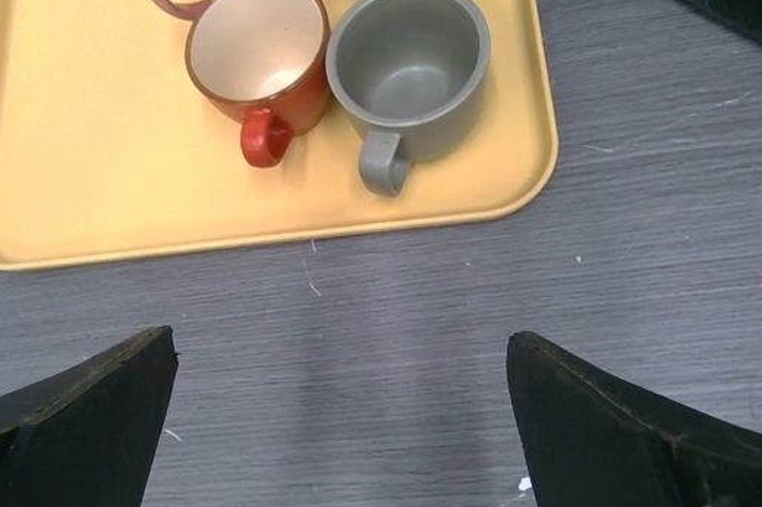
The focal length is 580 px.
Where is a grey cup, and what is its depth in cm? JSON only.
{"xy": [408, 54], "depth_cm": 26.9}
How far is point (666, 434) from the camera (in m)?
0.079
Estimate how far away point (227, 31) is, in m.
0.263
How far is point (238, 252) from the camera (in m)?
0.285
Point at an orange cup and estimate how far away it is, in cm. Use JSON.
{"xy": [255, 47], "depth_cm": 27.5}
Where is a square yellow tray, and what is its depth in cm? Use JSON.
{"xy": [101, 157], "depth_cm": 31.2}
